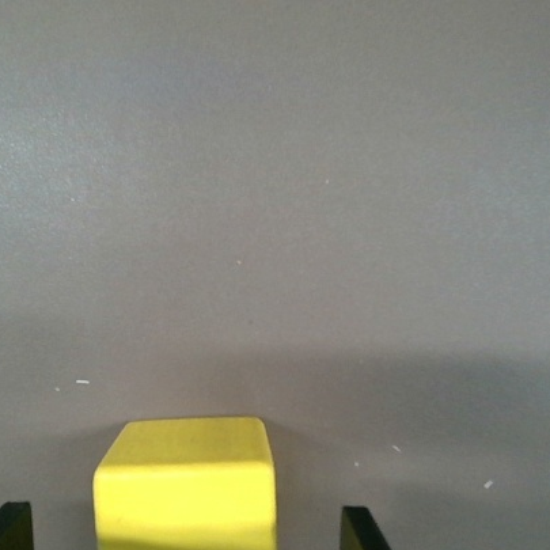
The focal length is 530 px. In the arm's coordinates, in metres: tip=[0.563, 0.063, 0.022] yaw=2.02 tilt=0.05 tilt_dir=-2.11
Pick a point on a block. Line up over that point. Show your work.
Block: pixel (186, 541)
Where the gripper would land: (191, 519)
Error right in the picture ≈ 0.000 m
Error up in the picture ≈ 0.002 m
Picture right, in the arm's axes = (cos(yaw), sin(yaw)) = (cos(2.02), sin(2.02)) = (-0.434, 0.901)
Picture up, in the arm's axes = (-sin(yaw), cos(yaw)) = (-0.901, -0.434)
Move = error right · picture right + error up · picture up = 0.000 · (-0.434, 0.901) + 0.002 · (-0.901, -0.434) = (-0.002, -0.001) m
Target = tip + move = (0.563, 0.063) + (-0.002, -0.001) = (0.561, 0.062) m
Length of the move = √((-0.002)² + (-0.001)²) = 0.002 m
Lined up before moving (within 0.02 m)? 0.002 < 0.02, so yes
